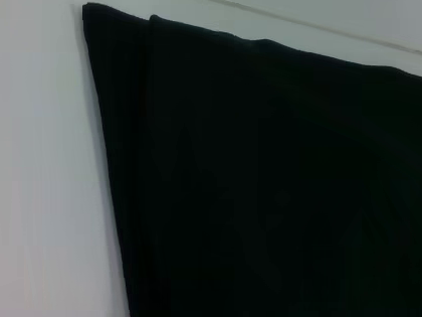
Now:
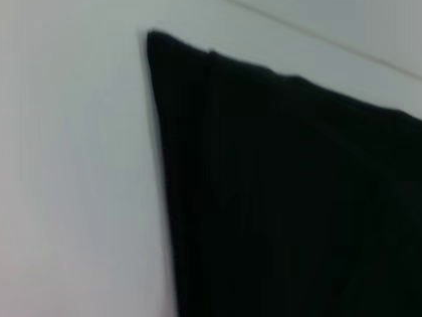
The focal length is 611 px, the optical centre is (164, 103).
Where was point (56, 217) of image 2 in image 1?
[8, 286]
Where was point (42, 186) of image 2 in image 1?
out of view
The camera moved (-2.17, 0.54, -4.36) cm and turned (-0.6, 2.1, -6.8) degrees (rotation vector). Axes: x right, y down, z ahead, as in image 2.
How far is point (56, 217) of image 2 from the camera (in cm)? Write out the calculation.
Same point in image 1: (8, 286)
Lens distortion: small
Corrected for the turn = (8, 286) rotated by (0.6, -2.1, 6.8) degrees = (-36, 260)
Parallax in x = -36 - 56 = -92 px
Pixels from centre = -36 - 164 = -200 px
Depth = (focal length · move right - pixels from centre · move ahead) / parallax = (611 · (-2.17) - (-200) · (-4.36)) / (-92) = (-1325.87 - 872) / (-92) = -2197.87 / (-92) = 23.9 cm
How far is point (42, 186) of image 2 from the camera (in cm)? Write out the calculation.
Same point in image 1: out of view, so can't triangulate
Depth ≈ 24.4 cm
